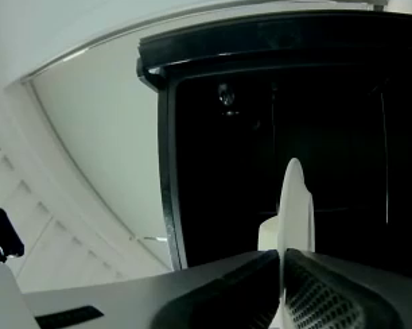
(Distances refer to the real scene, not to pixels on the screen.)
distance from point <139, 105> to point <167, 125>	98.2 centimetres.
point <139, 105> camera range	121.5 centimetres.
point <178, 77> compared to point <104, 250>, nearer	Point <178, 77>.
